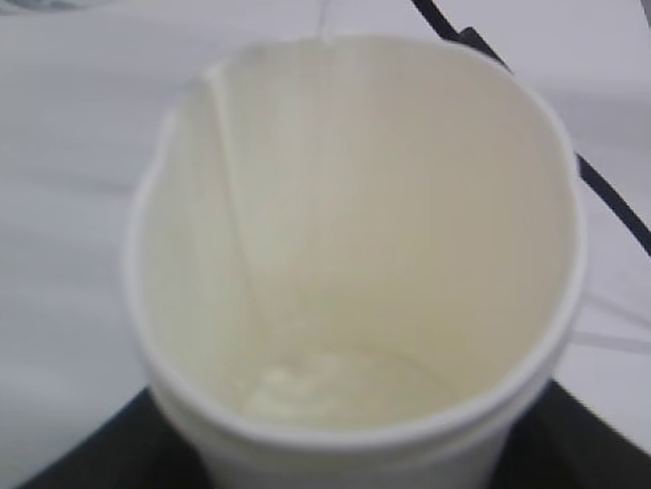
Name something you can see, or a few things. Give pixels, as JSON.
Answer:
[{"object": "thin stream", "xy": [324, 16]}]

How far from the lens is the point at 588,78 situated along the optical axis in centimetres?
38.6

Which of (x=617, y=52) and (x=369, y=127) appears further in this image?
(x=617, y=52)

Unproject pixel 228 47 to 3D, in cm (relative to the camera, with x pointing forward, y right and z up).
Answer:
(39.8, -6.0, 12.1)

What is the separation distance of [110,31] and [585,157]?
292 millimetres

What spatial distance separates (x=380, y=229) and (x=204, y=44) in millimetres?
303

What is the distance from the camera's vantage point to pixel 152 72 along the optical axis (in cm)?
37.5

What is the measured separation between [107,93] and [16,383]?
7.23 inches

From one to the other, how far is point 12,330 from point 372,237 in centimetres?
16.9

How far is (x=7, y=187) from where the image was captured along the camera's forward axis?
0.301 metres

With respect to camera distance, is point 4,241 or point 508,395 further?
point 4,241

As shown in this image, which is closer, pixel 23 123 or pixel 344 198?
pixel 344 198

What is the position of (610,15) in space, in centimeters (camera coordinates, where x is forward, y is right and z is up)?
(44.6, 19.8, 15.9)

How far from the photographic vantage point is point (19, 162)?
31.4 cm

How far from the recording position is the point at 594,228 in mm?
294

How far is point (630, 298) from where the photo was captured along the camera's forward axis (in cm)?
26.5

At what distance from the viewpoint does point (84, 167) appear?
313 millimetres

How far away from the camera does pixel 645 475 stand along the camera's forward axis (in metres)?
0.077
